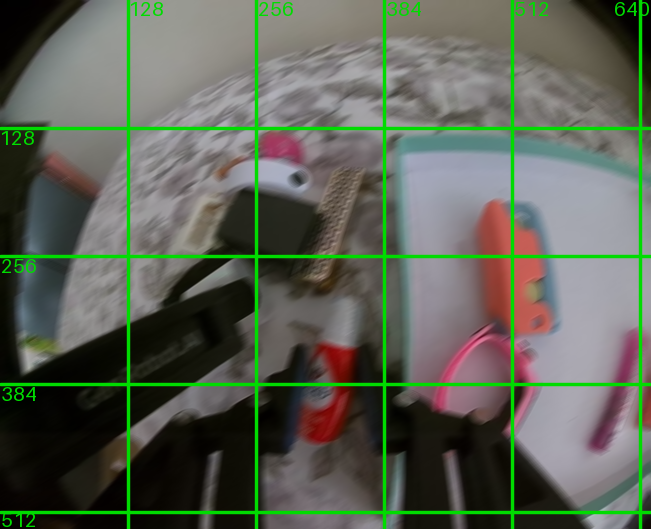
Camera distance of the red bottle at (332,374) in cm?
10.9cm
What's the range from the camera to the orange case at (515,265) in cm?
9.4cm
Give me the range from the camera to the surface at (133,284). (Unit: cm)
23.0cm
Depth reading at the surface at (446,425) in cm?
6.6cm
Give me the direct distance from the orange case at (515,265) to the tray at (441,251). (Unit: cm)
4.4cm
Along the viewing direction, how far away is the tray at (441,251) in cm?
12.9cm
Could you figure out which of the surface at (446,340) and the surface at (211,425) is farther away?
The surface at (446,340)
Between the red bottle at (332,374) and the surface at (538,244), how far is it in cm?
12.1cm
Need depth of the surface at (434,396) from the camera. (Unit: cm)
11.2cm
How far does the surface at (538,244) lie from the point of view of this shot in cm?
9.2cm
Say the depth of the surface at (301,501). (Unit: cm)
11.5cm
